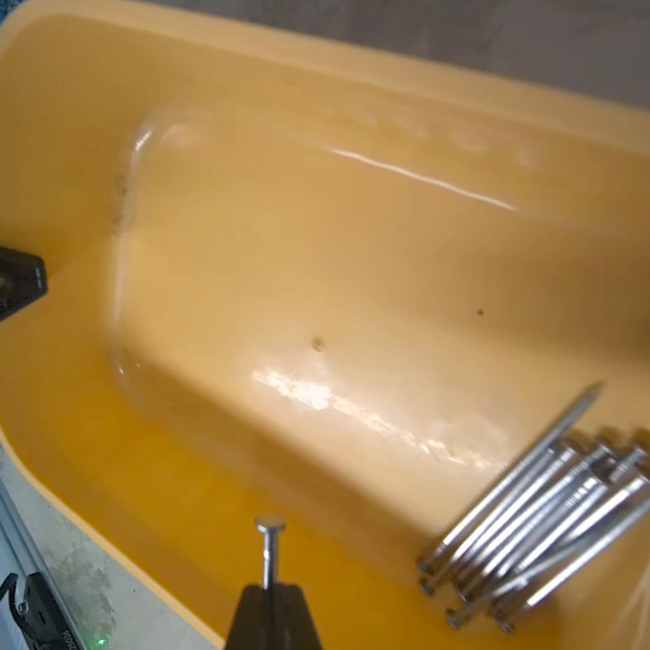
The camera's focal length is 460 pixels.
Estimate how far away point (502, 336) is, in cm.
15.7
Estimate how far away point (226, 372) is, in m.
0.22
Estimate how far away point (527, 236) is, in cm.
14.6
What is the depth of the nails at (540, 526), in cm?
15.7
